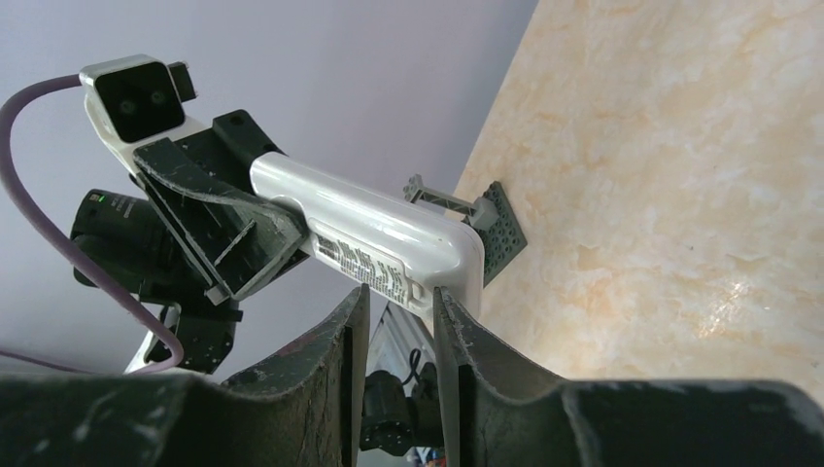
[request] The remote at 389,234 within 2 inches of the fingers' ends?
[reply] yes
